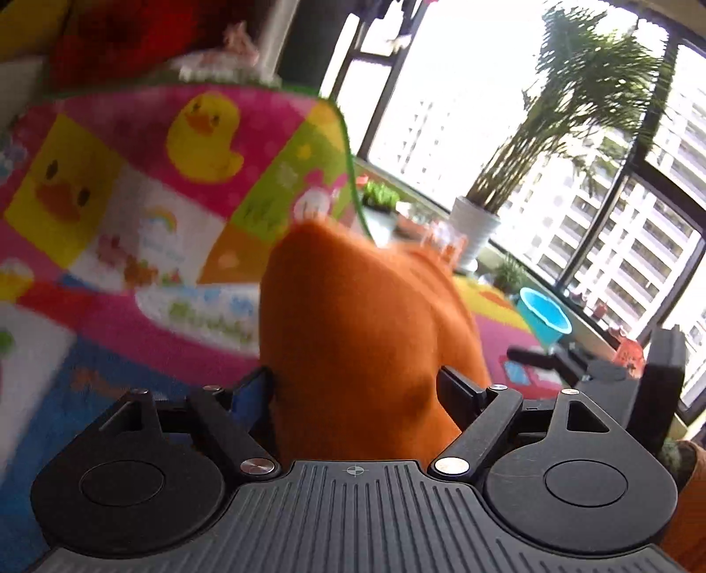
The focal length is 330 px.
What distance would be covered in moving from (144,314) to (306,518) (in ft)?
0.80

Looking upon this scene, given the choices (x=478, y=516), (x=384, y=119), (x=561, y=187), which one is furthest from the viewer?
(x=384, y=119)

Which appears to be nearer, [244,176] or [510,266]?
[244,176]

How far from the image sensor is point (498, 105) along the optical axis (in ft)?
6.27

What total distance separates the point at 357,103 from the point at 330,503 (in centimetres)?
331.5

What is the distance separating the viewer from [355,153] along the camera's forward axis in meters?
2.92

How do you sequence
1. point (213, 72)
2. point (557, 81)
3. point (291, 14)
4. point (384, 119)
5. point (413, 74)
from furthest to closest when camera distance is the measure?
point (384, 119) > point (413, 74) > point (557, 81) > point (291, 14) > point (213, 72)

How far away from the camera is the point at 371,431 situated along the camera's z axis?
0.12 metres

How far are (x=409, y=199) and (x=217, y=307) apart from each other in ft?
7.71

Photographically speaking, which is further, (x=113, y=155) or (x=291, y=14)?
(x=291, y=14)

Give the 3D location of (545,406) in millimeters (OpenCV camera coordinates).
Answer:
(58, 35, 84)

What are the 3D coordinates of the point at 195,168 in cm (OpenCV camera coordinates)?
(-22.2, -17.2, 40.5)

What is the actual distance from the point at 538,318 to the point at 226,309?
5.345 ft

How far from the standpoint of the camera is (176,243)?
438 mm

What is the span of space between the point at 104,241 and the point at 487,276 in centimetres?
200.1

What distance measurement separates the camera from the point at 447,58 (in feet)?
6.75

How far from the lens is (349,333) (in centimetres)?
12.7

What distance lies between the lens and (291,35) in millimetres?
732

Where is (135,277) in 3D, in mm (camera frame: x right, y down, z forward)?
(-324, -20, 414)

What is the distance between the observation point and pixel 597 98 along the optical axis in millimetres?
1202

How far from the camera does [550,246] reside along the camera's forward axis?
188.7 centimetres

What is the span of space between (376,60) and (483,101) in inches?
44.92

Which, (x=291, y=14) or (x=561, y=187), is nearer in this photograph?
(x=291, y=14)
